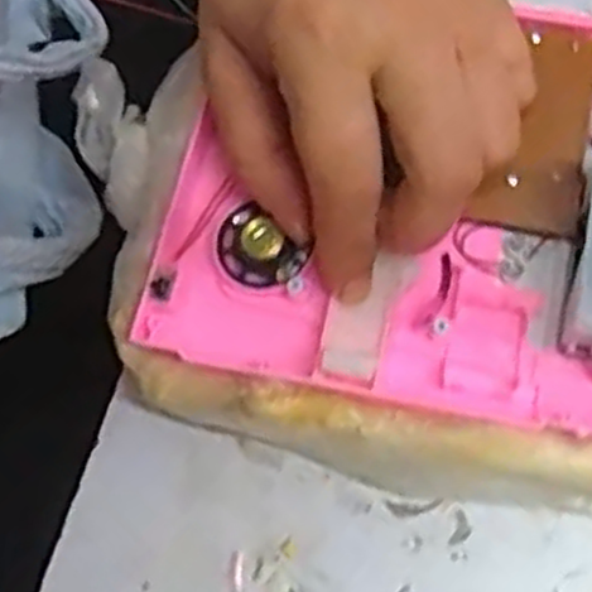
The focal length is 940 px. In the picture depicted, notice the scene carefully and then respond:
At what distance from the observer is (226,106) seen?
271 mm

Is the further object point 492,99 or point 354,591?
point 354,591

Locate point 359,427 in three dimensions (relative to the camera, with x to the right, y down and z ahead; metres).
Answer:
(0.018, 0.036, 0.267)

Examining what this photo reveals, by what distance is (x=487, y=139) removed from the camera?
0.24 m

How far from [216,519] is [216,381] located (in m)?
0.06

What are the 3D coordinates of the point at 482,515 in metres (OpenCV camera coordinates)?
(0.058, 0.067, 0.295)

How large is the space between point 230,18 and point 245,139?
0.04m

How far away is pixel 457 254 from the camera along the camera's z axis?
11.27 inches

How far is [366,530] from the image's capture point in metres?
0.30

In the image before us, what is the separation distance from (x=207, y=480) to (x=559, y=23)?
7.26 inches

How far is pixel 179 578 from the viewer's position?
1.000ft

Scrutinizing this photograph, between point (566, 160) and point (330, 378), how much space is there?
0.10 meters

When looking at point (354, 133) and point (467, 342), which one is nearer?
point (354, 133)

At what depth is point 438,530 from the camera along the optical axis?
29.7cm

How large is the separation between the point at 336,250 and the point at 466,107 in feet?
0.17

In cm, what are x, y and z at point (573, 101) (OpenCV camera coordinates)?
(8.9, -6.2, 28.8)

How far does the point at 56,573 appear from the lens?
0.31 meters

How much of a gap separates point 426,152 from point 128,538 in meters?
0.16

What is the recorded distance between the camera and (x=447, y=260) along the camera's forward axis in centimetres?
28.8

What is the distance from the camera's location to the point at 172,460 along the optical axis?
315 mm
